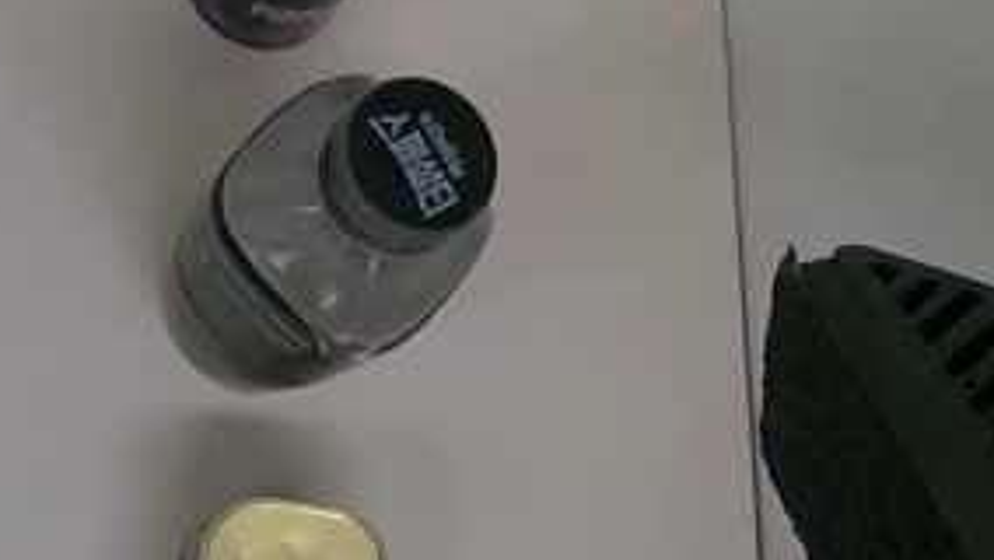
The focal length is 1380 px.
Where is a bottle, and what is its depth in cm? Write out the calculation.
Position in the image: (341, 225)
Opposite edges: (243, 145), (421, 323)
Size in the image = sqrt((421 - 243)**2 + (323 - 145)**2) = 252 px
Physical size ~ 6.4 cm
Depth = focal length * physical size / size in the image = 1380 * 6.4 / 252 = 35.0 cm
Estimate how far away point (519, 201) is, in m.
0.513
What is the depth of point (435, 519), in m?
0.469
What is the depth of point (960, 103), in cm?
43.8
